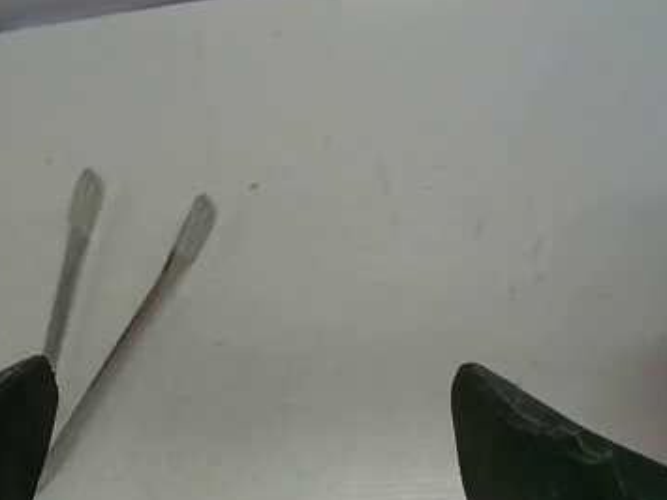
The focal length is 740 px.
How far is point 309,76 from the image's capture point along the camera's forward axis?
2.198 ft

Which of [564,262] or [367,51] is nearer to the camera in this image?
[564,262]

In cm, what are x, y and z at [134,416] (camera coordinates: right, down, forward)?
(-15.5, 13.0, 55.7)

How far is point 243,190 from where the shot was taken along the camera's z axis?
629mm

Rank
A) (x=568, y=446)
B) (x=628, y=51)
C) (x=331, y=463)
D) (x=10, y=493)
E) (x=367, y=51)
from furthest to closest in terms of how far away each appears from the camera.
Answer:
(x=367, y=51), (x=628, y=51), (x=331, y=463), (x=10, y=493), (x=568, y=446)

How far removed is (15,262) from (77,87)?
18.8cm

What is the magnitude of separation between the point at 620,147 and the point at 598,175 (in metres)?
0.031

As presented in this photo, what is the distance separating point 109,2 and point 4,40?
0.121 metres

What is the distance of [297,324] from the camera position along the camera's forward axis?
1.867ft

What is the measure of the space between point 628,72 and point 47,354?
52.8 cm

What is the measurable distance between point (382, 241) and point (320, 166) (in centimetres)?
9.0

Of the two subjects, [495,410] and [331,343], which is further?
[331,343]

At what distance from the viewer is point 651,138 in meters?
0.591

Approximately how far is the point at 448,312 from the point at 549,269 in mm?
81

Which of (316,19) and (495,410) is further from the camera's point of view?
(316,19)

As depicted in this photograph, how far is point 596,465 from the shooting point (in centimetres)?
9.2

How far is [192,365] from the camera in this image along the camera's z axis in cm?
56.8

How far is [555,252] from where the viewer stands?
1.844ft

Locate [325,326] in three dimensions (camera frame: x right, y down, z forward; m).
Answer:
(-0.006, 0.059, 0.565)

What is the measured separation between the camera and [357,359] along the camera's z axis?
54.9cm

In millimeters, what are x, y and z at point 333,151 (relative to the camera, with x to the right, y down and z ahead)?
(-1, -82, 632)

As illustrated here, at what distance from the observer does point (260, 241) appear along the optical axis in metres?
0.606

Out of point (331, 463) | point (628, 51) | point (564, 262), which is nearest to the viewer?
point (331, 463)
